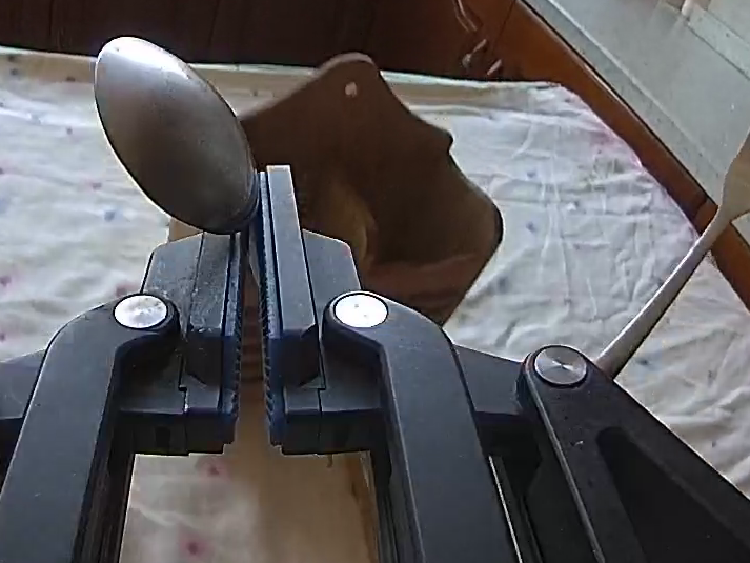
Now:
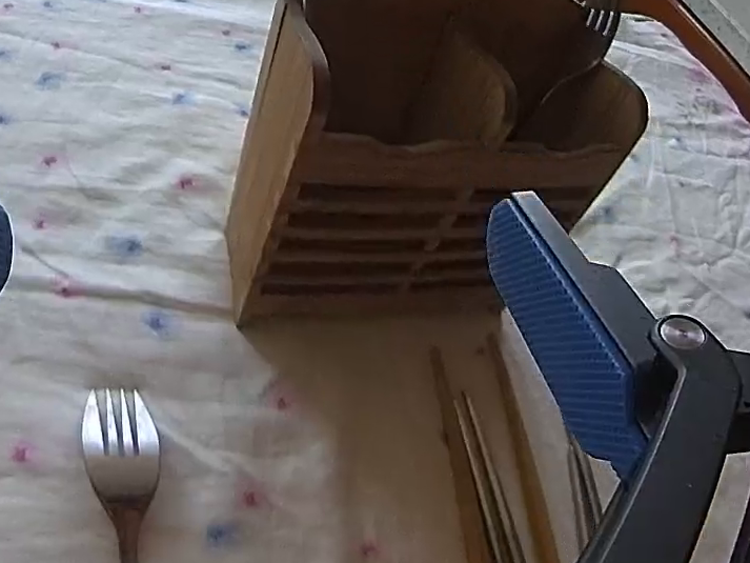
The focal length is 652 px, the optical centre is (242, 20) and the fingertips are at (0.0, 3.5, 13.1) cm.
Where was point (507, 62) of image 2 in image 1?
[372, 201]
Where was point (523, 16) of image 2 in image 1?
[391, 151]
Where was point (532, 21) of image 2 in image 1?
[400, 154]
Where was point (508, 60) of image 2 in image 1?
[374, 198]
